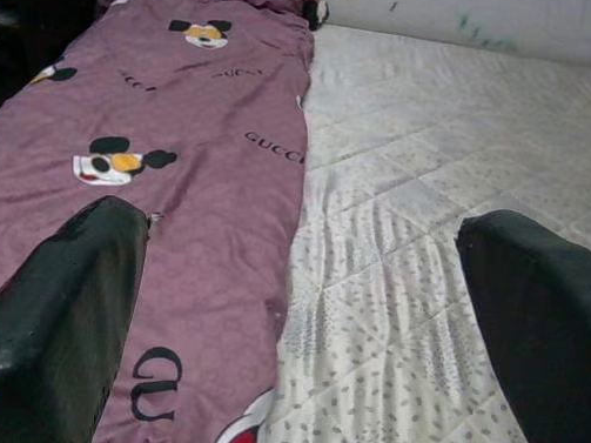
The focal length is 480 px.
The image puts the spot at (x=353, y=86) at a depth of 39.2 in.
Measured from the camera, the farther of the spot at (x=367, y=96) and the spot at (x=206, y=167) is the spot at (x=367, y=96).
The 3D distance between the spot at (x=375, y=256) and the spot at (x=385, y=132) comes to 13.0 in.
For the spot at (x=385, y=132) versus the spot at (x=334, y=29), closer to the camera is the spot at (x=385, y=132).
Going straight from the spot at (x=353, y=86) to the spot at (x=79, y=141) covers 22.2 in.
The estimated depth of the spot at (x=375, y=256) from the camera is 24.3 in.
